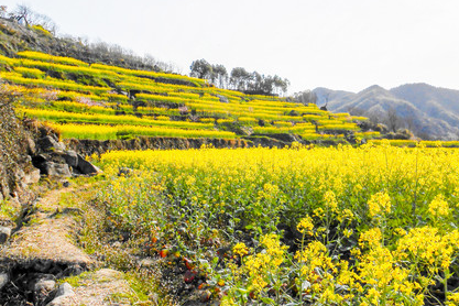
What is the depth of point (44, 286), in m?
3.502
